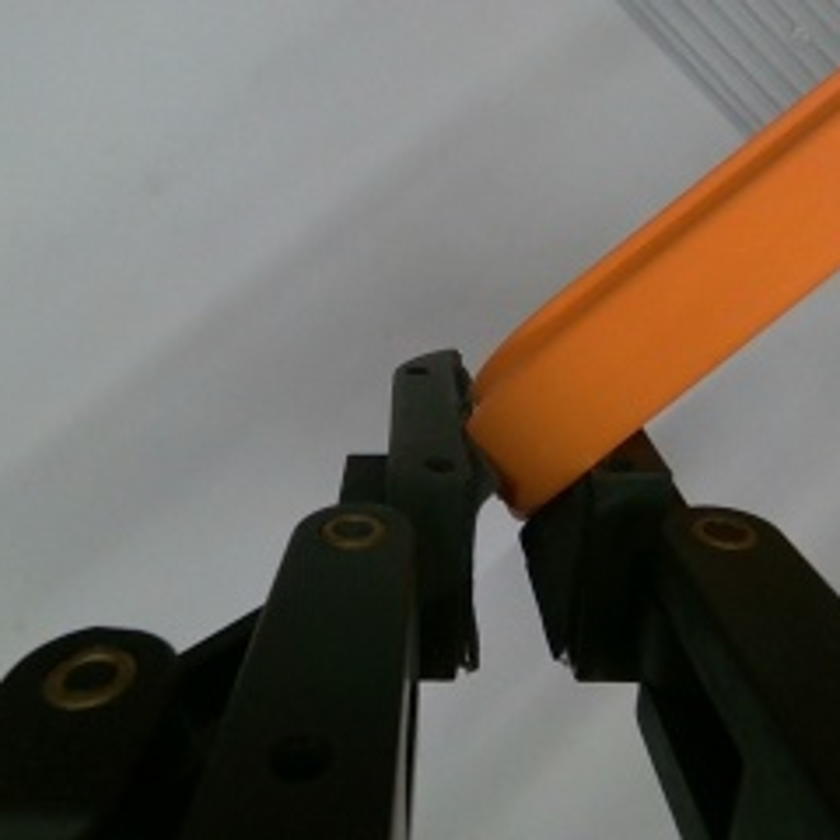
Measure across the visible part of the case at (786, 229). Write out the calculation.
Real size ≈ 1.7 cm
Endpoints: (729, 157), (825, 278)
Size in the image = √((825 - 729)² + (278 - 157)²) = 154 px
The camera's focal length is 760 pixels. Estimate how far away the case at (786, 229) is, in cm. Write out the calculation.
Depth = focal length · real size / size in the image = 760 · 1.7 / 154 = 8.4 cm
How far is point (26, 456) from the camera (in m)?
0.249
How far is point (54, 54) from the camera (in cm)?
26.4
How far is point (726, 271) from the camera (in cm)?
8.5
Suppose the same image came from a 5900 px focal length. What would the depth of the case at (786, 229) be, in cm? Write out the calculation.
Depth = focal length · real size / size in the image = 5900 · 1.7 / 154 = 65.1 cm
